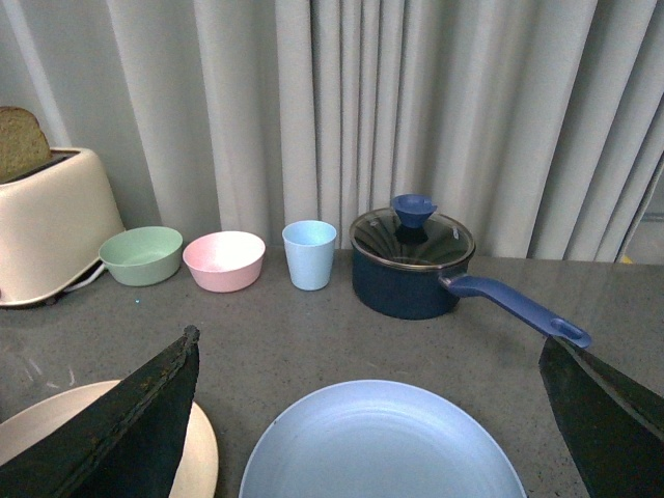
camera to the light blue plate at <379, 446> distance pls
Answer in a sentence.
=> The range from the camera to the light blue plate at <379, 446> is 14.9 in.
depth from camera for the long handle at <514, 303>
Answer in a sentence.
=> The photo places the long handle at <514, 303> at a depth of 16.7 in.
Which has the larger depth value, the spot at <368, 236> or the spot at <199, 215>? Answer in a sentence.
=> For the spot at <368, 236> versus the spot at <199, 215>, the deeper object is the spot at <199, 215>.
How far is the spot at <480, 477> from where the picture was taken? Answer in a sentence.
=> In this image, the depth of the spot at <480, 477> is roughly 13.7 in.
How much distance separates the camera from the spot at <60, 308>? Answer in a sentence.
=> Seen from the camera, the spot at <60, 308> lies at a depth of 22.0 in.
When you look at this picture and think about how far things are from the camera, which would you say is nearer, the spot at <631, 328> or the spot at <605, 211>? Answer in a sentence.
=> Depth-wise, of the spot at <631, 328> and the spot at <605, 211>, the nearer is the spot at <631, 328>.
I'd like the distance from the camera to the spot at <629, 190>. Answer in a sentence.
=> The camera is separated from the spot at <629, 190> by 23.9 in.
